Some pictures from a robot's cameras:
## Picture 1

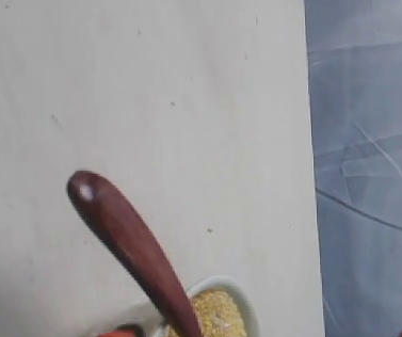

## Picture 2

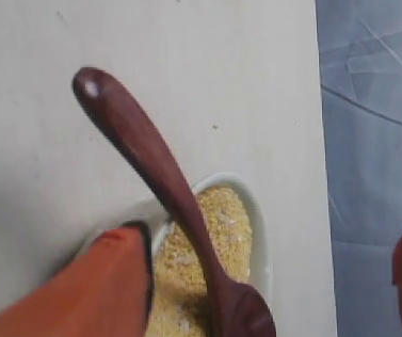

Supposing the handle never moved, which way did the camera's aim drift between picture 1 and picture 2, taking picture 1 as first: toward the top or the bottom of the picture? the bottom
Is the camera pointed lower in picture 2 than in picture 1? yes
